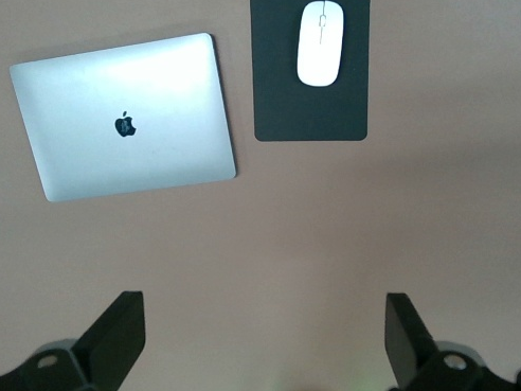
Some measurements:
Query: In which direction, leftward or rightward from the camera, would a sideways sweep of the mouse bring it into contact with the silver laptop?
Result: Leftward
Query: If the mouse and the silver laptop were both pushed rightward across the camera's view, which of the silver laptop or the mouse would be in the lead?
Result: The mouse
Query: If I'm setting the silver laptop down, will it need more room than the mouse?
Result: Yes
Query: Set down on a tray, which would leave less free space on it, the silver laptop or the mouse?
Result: The silver laptop
